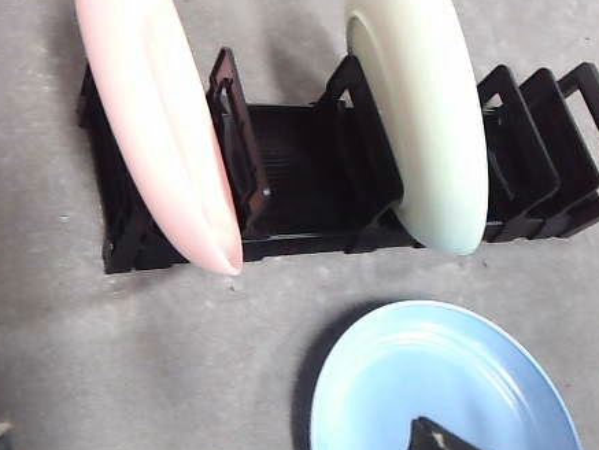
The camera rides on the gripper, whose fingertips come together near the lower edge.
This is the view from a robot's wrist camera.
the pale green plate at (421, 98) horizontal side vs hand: right
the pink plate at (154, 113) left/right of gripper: left
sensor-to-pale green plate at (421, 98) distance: 0.307 metres
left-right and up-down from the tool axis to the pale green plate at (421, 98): right: 0.102 metres; up: 0.052 metres
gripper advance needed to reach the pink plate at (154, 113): 0.148 metres
